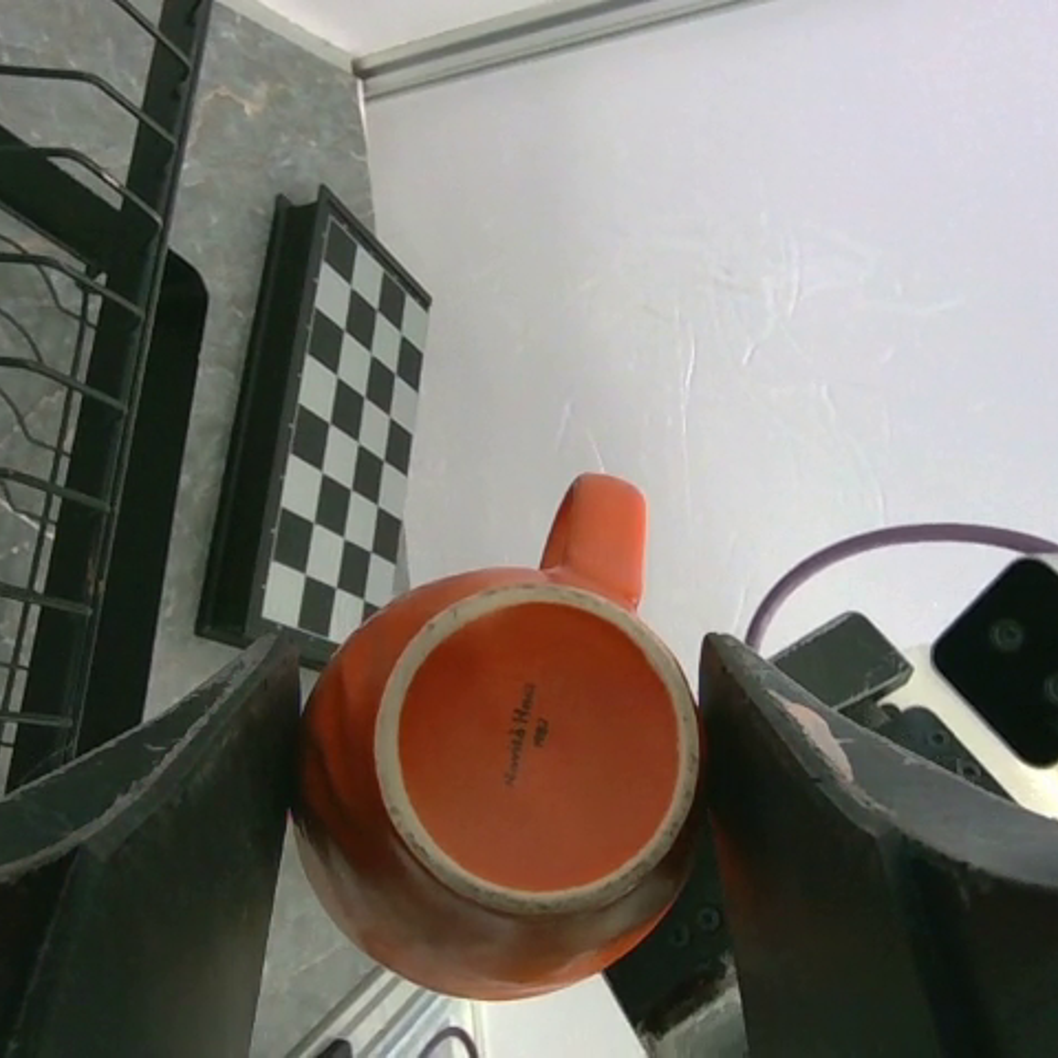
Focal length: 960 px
Could you tell me the width of the orange mug near x=499, y=810 (inches)? Use a full sentence.
The true width of the orange mug near x=499, y=810 is 2.2 in.
Compute the depth of the black-and-white checkered board near x=355, y=391 in camera coordinates. [inches] Use a full sentence.
The camera is separated from the black-and-white checkered board near x=355, y=391 by 26.8 in.
Say the depth of the orange mug near x=499, y=810. [inches] Use a full sentence.
The photo places the orange mug near x=499, y=810 at a depth of 4.5 in.
